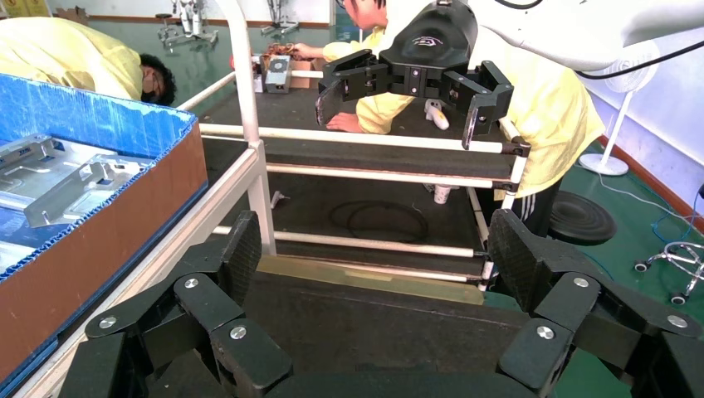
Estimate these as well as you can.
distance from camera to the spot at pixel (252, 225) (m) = 0.147
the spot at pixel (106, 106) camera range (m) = 0.429
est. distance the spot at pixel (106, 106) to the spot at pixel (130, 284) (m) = 0.232
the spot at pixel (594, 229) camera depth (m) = 1.194
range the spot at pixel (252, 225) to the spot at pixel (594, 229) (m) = 1.348
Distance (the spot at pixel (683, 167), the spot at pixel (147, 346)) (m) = 2.677
